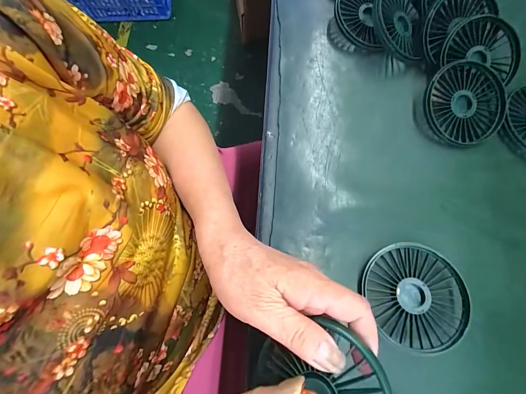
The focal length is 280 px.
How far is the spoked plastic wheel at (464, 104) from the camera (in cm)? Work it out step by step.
Edge pixels: (463, 60), (463, 147)
Physical span: about 9.4 cm
Span in pixels = 147 - 60 = 87 px
Distance = focal length * physical span / span in pixels = 280 * 9.4 / 87 = 30.3 cm
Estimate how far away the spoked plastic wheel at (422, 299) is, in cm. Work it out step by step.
Edge pixels: (415, 244), (416, 353)
Physical span: about 9.8 cm
Span in pixels = sqrt((416 - 415)^2 + (353 - 244)^2) = 109 px
Distance = focal length * physical span / span in pixels = 280 * 9.8 / 109 = 25.2 cm
